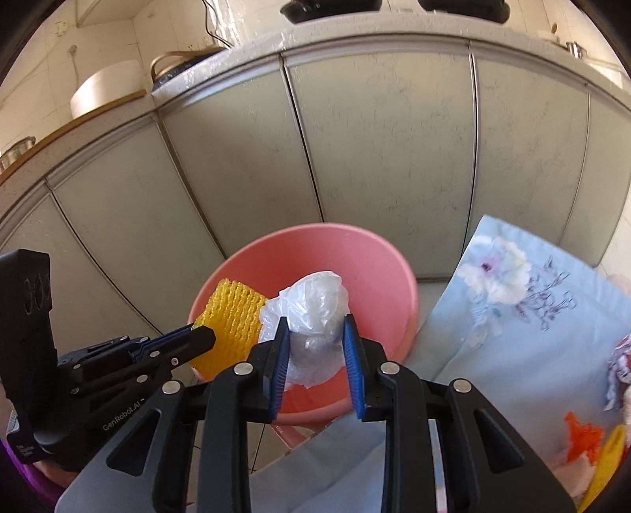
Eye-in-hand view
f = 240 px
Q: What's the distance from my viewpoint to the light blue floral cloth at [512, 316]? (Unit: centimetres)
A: 15.4
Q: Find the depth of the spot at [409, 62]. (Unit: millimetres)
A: 329
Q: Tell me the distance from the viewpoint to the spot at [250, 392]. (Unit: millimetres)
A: 70
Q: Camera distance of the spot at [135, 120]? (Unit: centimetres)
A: 40.6
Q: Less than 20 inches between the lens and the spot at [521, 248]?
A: Yes.
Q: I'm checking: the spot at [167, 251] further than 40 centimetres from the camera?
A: Yes.
